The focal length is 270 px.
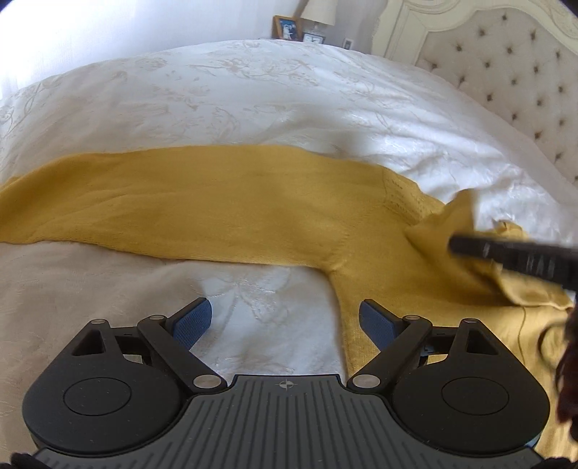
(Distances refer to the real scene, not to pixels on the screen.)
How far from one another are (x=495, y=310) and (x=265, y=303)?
0.211 metres

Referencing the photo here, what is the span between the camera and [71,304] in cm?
12.0

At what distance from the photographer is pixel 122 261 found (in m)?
0.150

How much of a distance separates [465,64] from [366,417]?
1478 millimetres

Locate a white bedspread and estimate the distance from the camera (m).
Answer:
(216, 97), 0.316 m

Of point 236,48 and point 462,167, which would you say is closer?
point 462,167

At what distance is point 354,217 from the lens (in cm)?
22.7

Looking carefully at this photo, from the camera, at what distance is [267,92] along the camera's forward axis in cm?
35.8

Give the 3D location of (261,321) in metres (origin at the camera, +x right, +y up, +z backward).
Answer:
(-0.014, -0.047, -0.152)

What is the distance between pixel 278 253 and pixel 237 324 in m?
0.058

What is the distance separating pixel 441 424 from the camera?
41 mm

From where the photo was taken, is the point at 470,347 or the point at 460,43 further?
the point at 460,43

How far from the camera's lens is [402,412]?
47 mm

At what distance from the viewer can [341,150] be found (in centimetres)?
29.6

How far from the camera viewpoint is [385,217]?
0.239 meters

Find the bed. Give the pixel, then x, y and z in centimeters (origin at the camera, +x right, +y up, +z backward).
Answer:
(252, 90), at (-4.9, 22.3, -35.2)

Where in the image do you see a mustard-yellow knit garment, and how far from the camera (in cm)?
(224, 201), 20.3 cm

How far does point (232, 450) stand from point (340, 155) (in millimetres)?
295

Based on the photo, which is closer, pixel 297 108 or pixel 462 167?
pixel 297 108

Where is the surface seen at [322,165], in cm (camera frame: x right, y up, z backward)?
(3.6, 7.6, -26.4)
